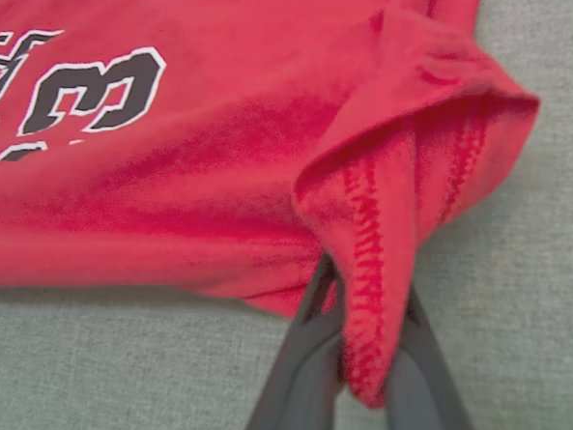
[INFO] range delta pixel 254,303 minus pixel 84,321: -2.9 cm
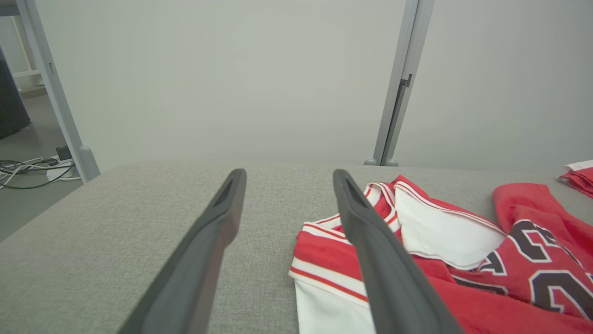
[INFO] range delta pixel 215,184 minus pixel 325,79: -28.3 cm
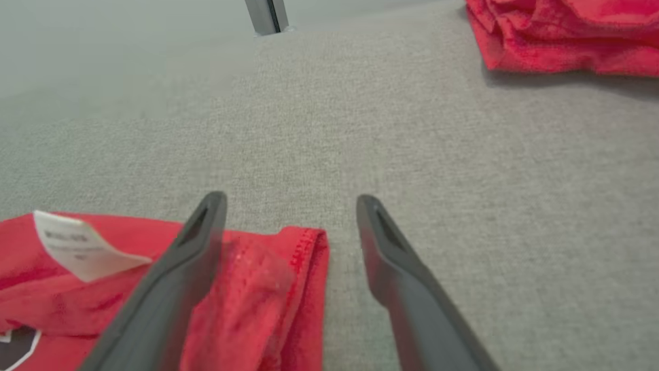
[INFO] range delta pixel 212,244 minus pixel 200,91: -17.3 cm
